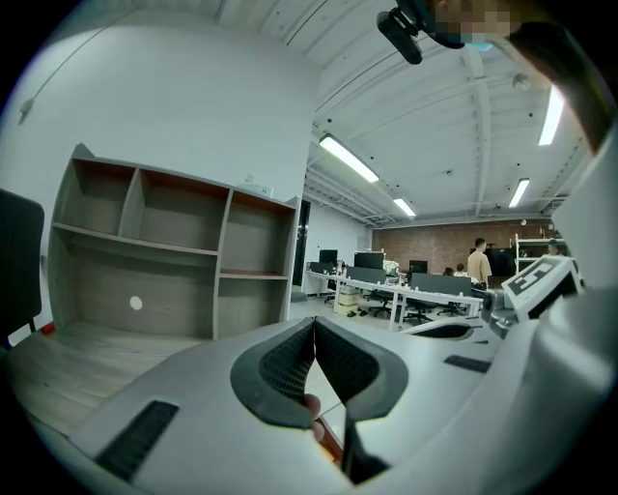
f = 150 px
Operator: What's the z-distance of the spot at column 369, row 232 from the camera? Tell me briefly.
Robot: I'd say 5.3 metres.
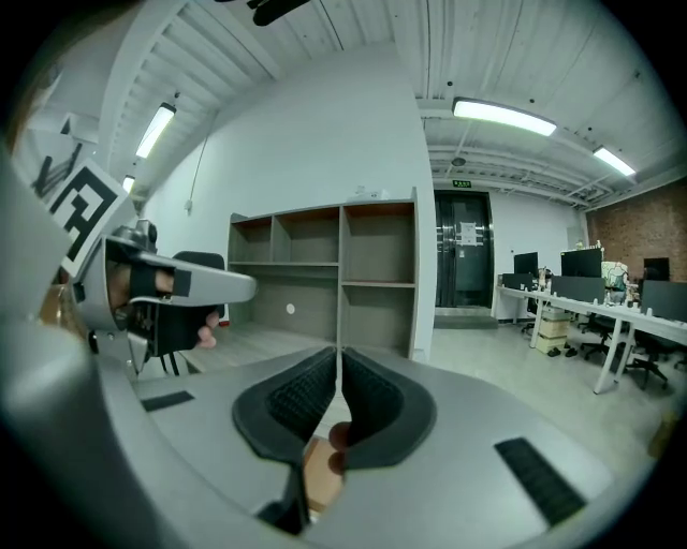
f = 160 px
Operator: What's the z-distance of the spot at column 448, row 255 from the camera? Tell me briefly.
Robot: I'd say 2.8 metres.
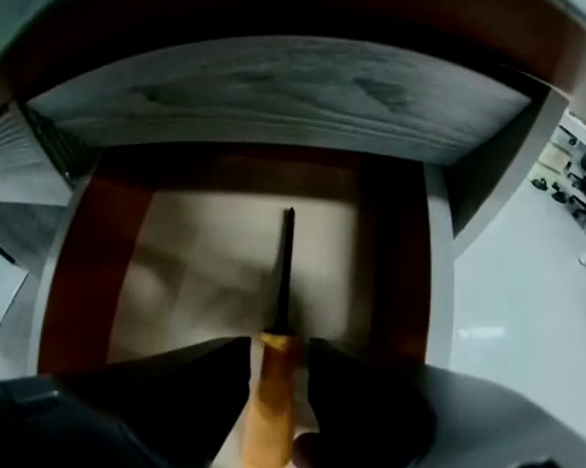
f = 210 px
Operator: What's the z-distance of the spot at column 298, row 419 from the camera? Tell me briefly.
Robot: I'd say 0.1 metres.
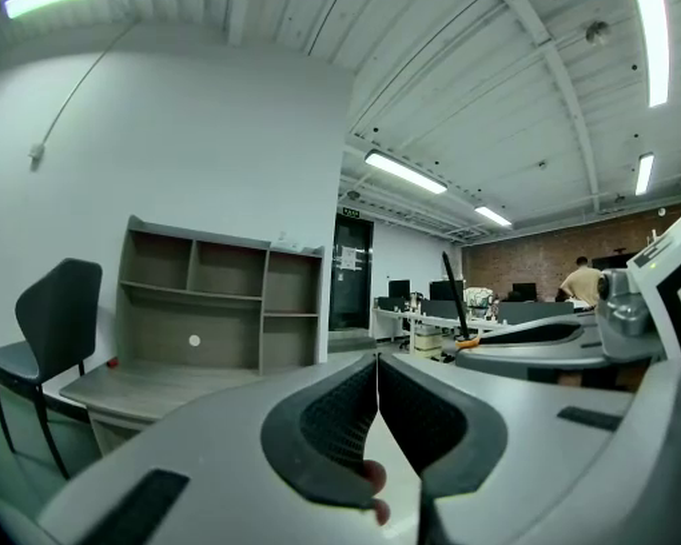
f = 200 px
Operator: What's the z-distance of the spot at column 517, row 258 from the camera? Tell me briefly.
Robot: I'd say 3.7 metres.
